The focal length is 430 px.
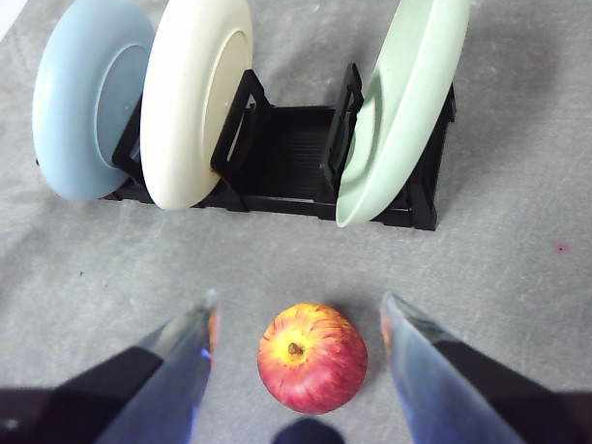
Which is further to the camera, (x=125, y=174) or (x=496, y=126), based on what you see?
(x=125, y=174)

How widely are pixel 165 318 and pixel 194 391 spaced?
0.318m

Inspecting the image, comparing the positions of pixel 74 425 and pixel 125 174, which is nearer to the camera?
pixel 74 425

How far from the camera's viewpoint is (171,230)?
0.455 metres

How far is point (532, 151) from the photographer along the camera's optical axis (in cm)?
34.5

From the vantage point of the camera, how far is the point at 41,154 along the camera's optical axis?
357 mm

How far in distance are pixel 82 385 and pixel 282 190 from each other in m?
0.346

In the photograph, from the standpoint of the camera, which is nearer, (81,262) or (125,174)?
(125,174)

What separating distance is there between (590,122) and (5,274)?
2.035ft

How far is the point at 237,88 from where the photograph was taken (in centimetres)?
39.5

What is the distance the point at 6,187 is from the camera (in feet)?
1.989

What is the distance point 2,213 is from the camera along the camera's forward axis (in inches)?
22.96

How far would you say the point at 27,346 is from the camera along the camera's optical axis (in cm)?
45.9

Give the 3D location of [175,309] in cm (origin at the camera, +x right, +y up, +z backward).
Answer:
(-11.2, -8.1, -40.9)

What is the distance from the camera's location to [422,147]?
9.34 inches

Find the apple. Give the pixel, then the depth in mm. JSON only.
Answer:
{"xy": [311, 358], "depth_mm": 274}

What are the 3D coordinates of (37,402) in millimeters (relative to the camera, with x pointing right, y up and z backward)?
(-33, -23, -55)

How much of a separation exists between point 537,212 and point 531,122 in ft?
0.269
